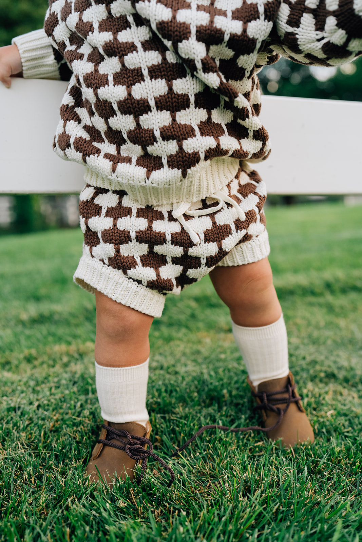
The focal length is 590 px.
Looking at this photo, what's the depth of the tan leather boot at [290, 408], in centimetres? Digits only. 95.5
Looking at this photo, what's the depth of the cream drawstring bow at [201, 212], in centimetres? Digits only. 83.8
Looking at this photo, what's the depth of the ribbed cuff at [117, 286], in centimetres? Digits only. 82.6
